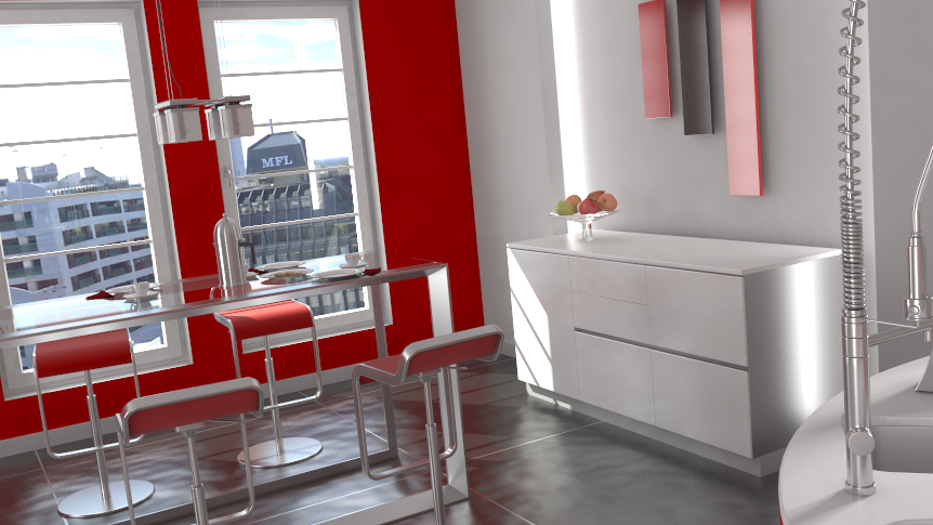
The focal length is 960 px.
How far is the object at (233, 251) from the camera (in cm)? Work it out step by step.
Opposite edges: (224, 214), (234, 286)
Real span: about 28.9 cm
Span in the image = sqrt((234 - 224)^2 + (286 - 214)^2) = 73 px
Depth = focal length * real span / span in the image = 960 * 28.9 / 73 = 380.1 cm
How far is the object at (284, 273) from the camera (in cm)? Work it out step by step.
Opposite edges: (262, 276), (312, 270)
Real span: about 20.4 cm
Span in the image = sqrt((312 - 262)^2 + (276 - 270)^2) = 50 px
Depth = focal length * real span / span in the image = 960 * 20.4 / 50 = 391.7 cm
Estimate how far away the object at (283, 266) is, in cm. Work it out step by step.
Opposite edges: (254, 268), (305, 263)
Real span: about 22.2 cm
Span in the image = sqrt((305 - 254)^2 + (268 - 263)^2) = 51 px
Depth = focal length * real span / span in the image = 960 * 22.2 / 51 = 417.9 cm
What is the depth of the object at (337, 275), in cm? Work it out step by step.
Opposite edges: (310, 277), (363, 271)
Real span: about 21.2 cm
Span in the image = sqrt((363 - 310)^2 + (277 - 271)^2) = 53 px
Depth = focal length * real span / span in the image = 960 * 21.2 / 53 = 384.0 cm
